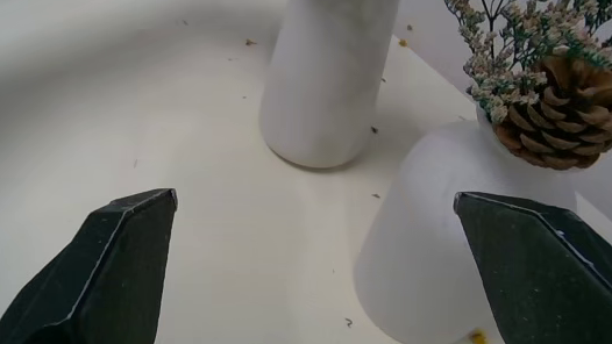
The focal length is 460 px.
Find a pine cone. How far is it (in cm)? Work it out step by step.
Position in the image: (562, 110)
Edges: (530, 163), (603, 68)
Size in the image = √((603 - 530)² + (163 - 68)²) = 120 px
True size ≈ 3.6 cm
Distance = focal length × true size / size in the image = 460 × 3.6 / 120 = 13.8 cm
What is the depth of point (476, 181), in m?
0.186
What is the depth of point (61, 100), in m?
0.334
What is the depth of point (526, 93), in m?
0.146
